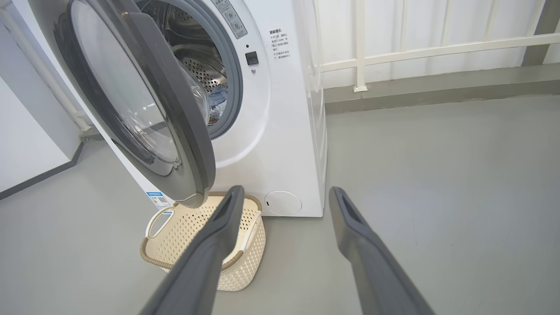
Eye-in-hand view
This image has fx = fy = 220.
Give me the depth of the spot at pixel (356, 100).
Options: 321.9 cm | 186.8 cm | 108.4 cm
108.4 cm
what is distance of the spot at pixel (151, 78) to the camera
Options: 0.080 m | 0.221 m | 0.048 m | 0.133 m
0.221 m
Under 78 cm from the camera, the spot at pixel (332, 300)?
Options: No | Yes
Yes
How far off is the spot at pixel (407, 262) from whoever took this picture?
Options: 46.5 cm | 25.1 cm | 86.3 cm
46.5 cm
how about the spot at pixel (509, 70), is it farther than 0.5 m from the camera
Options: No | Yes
Yes
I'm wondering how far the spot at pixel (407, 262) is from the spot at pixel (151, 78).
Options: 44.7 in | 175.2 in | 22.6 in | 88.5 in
22.6 in
